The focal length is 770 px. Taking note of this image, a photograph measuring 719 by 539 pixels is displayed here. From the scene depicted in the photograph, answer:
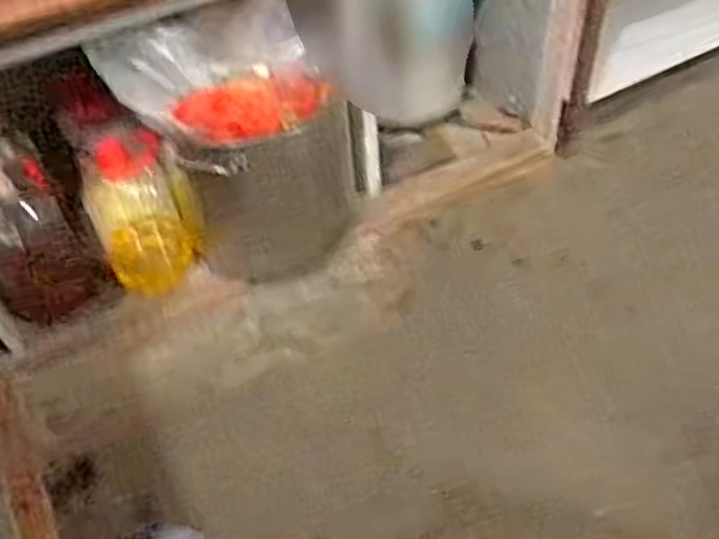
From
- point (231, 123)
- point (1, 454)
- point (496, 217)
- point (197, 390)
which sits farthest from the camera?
point (496, 217)

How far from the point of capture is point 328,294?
1.654 m

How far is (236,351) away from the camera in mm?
1603

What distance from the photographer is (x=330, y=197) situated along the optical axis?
5.375ft

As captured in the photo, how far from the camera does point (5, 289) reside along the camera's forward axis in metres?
1.418

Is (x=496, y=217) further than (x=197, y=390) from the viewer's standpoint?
Yes

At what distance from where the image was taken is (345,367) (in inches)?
64.28

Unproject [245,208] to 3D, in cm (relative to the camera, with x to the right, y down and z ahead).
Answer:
(-22.8, -12.6, 156.6)

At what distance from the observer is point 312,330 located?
163.1 cm

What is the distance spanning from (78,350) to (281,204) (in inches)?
18.95

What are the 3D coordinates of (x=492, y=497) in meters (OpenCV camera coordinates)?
(0.265, 0.448, 1.539)

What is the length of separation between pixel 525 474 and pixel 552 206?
61.2 cm

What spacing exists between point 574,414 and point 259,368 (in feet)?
2.174

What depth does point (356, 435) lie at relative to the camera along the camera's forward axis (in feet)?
5.218

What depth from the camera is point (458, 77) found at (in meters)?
1.846

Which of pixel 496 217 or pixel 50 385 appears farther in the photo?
pixel 496 217

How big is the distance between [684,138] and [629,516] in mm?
916

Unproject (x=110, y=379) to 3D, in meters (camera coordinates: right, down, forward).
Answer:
(-0.480, 0.210, 1.531)

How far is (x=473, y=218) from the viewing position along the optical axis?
5.774 ft

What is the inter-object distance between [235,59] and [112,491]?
0.840 metres

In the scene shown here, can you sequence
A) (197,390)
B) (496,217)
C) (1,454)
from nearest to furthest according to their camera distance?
(1,454) < (197,390) < (496,217)

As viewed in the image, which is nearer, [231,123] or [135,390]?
[231,123]

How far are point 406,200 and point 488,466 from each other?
0.593 metres
